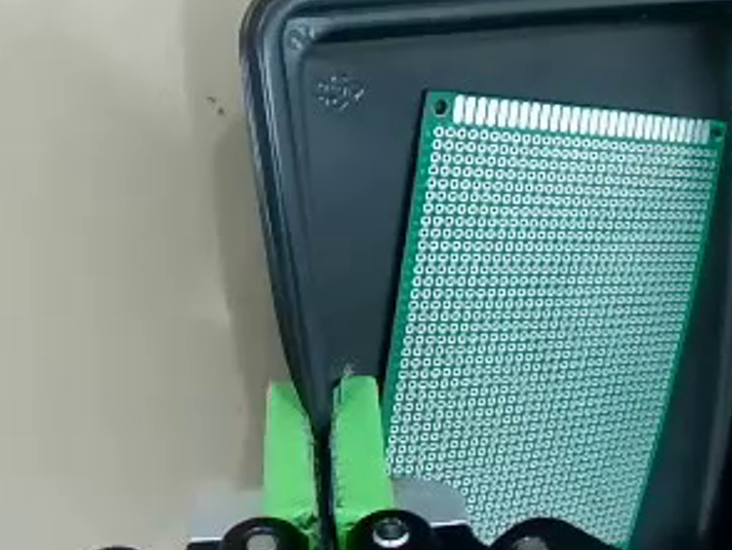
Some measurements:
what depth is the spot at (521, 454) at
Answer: 19.5 cm
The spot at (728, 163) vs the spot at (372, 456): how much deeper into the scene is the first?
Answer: 6.1 cm
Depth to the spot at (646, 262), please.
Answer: 19.0 cm
